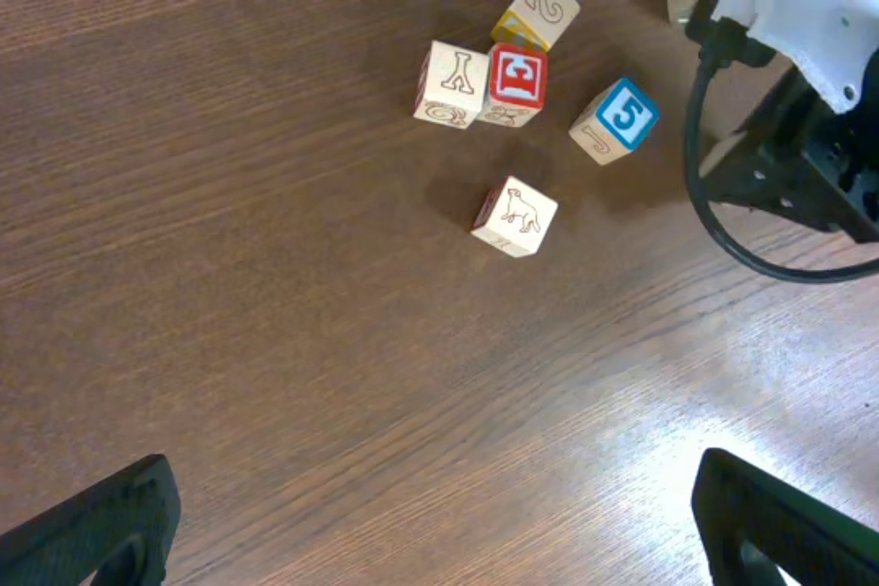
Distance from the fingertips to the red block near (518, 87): 9.0 inches.
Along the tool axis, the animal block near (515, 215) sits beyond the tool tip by 7.4 inches.
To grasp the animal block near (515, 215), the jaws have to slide right.
